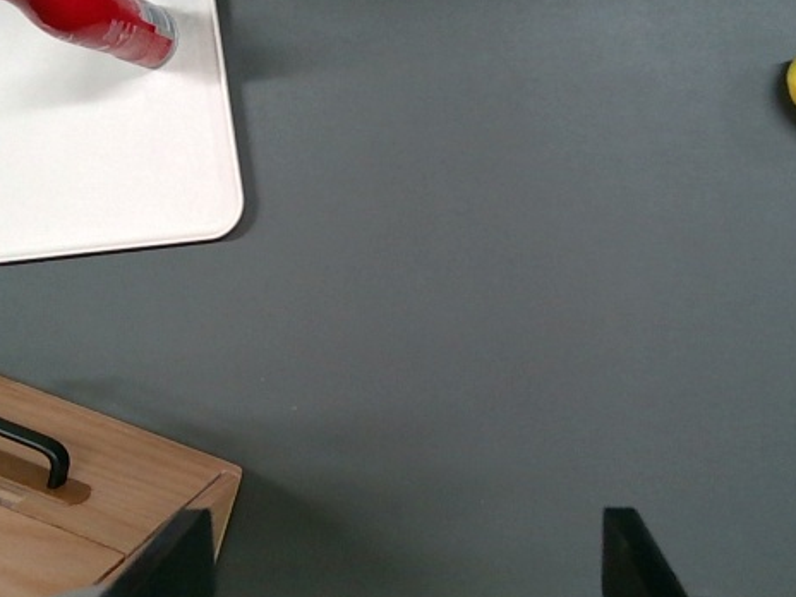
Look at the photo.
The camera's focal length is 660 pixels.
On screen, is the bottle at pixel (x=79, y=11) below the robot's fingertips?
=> No.
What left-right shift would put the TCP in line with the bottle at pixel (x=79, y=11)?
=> Looks like 23.1 centimeters left.
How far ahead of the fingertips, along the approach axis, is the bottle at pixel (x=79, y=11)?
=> Around 30.5 centimeters forward.
